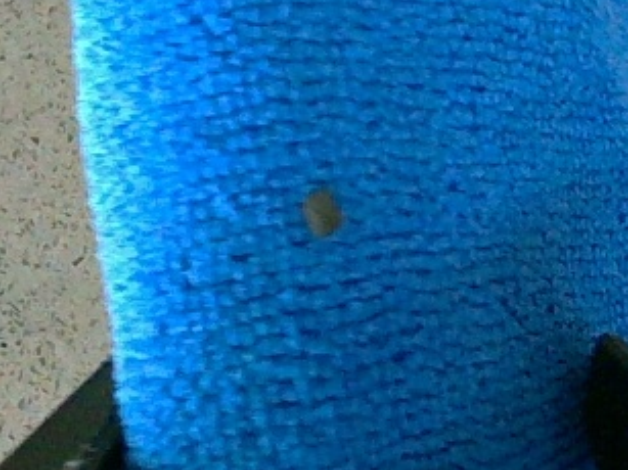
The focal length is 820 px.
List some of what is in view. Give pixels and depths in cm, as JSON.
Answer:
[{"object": "towel", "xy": [354, 101], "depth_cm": 7.8}]

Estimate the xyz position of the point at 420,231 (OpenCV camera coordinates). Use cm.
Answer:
(1.0, 0.0, 8.1)

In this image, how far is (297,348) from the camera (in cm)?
7.3

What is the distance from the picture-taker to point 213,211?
72 millimetres

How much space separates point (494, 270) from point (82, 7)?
5.0 cm

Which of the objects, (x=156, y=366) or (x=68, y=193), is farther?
(x=68, y=193)

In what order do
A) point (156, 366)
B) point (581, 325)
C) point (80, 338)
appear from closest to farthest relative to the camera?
1. point (156, 366)
2. point (581, 325)
3. point (80, 338)

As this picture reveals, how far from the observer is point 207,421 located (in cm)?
7.2

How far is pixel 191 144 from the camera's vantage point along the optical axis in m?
0.07

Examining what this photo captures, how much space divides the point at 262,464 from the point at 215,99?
33mm

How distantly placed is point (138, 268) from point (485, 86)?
1.71 inches

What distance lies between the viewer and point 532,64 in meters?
0.10

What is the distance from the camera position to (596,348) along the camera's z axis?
0.310ft

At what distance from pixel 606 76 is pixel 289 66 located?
5.5cm

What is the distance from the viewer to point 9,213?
0.837 feet

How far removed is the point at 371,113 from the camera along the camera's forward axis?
79mm

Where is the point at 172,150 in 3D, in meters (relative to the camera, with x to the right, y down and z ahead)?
(-0.013, -0.008, 0.073)

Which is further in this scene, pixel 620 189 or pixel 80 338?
pixel 80 338
